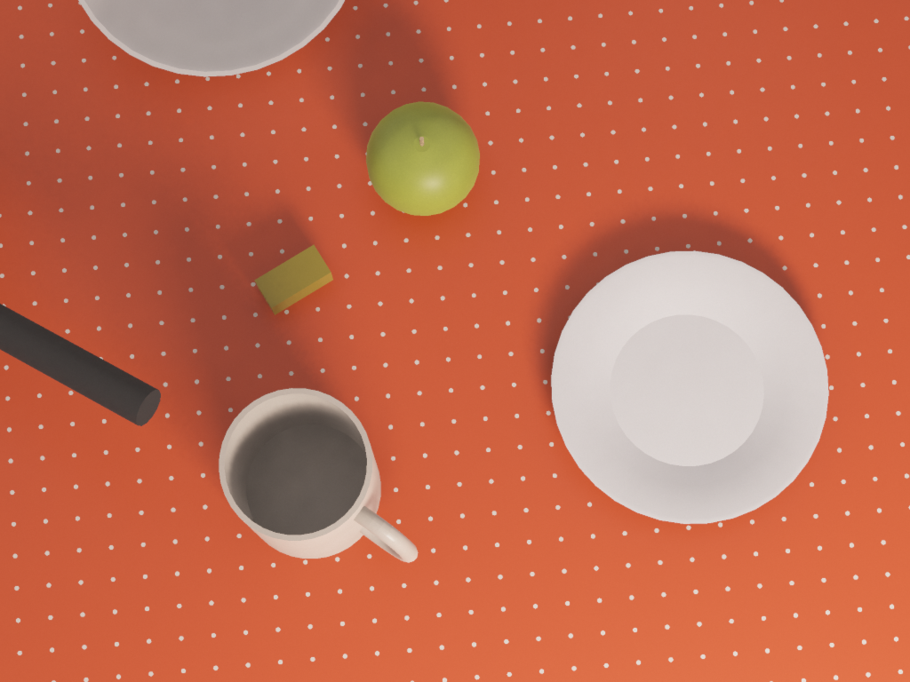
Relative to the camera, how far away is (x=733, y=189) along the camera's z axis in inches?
46.95

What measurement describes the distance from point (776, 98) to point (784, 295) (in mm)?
128

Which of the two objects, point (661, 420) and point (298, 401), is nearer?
point (298, 401)

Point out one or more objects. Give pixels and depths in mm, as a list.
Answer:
- plate [690, 387]: 1165 mm

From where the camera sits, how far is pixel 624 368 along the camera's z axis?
116.8 centimetres

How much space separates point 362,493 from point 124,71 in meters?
0.331

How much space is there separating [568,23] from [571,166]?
9.1 centimetres

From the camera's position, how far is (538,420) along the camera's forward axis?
3.825ft

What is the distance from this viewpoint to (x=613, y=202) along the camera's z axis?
3.908 ft

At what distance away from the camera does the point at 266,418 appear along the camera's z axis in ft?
3.608

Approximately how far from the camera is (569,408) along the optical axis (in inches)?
45.31

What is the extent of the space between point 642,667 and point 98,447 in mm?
342

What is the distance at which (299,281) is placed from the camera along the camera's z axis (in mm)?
1162

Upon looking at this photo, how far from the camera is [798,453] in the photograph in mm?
1144

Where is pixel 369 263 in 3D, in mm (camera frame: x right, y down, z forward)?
(-51, -46, 1184)

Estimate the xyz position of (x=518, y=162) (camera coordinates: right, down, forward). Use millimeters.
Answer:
(38, -108, 1196)
